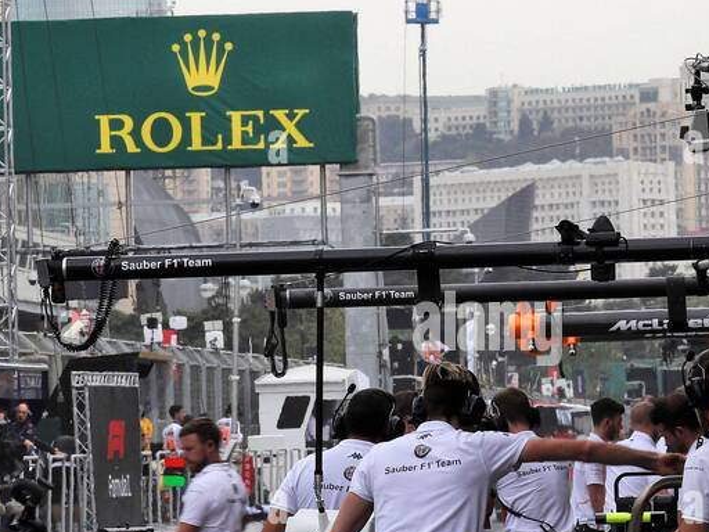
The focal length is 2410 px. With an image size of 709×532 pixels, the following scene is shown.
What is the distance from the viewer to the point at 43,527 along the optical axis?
44.0 feet

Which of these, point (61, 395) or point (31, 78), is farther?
point (31, 78)

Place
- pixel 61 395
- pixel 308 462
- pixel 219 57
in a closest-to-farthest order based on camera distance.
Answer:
pixel 308 462 < pixel 61 395 < pixel 219 57

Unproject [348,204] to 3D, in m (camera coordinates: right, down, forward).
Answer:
(-0.11, -1.17, 46.26)

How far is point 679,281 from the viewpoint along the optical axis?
12.1 metres

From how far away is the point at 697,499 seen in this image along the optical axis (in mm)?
7812

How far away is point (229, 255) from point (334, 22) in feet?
97.3

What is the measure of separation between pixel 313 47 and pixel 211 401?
11699 mm

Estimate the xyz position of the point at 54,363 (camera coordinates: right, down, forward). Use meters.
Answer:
(-5.39, 1.76, 43.74)

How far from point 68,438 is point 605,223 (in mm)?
23685

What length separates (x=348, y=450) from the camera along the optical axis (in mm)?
9881

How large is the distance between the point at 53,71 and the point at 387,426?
32.5 m

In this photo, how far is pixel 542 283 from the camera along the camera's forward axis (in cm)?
1391

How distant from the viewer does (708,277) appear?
12.0 metres

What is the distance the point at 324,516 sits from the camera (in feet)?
31.0

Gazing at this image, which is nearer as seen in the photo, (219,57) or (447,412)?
(447,412)

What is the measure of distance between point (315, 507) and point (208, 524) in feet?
10.3

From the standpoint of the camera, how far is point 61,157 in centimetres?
4114

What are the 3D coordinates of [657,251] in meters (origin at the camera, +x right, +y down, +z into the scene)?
(1.39, -0.07, 11.07)

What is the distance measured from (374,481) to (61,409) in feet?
89.6

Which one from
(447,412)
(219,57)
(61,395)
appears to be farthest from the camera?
(219,57)

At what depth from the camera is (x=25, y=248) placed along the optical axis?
155ft
